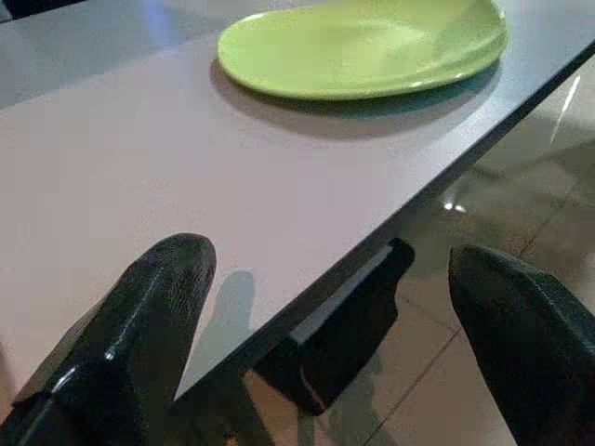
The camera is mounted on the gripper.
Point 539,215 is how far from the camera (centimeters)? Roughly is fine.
about 106 cm

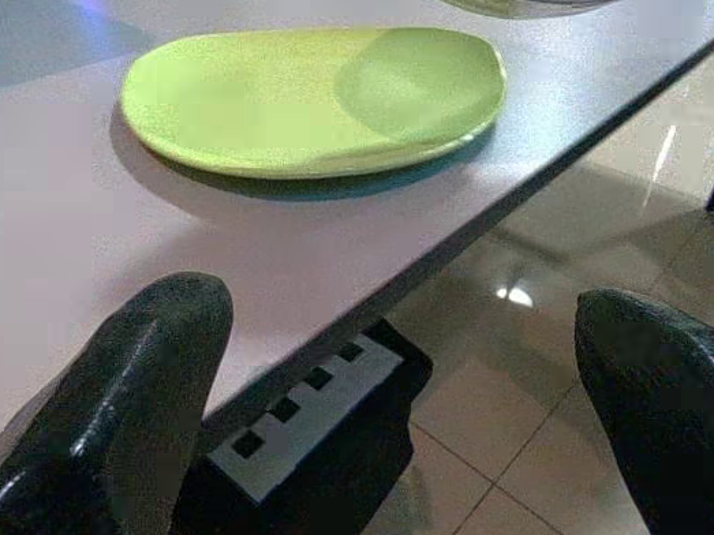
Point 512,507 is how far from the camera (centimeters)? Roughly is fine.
about 86 cm

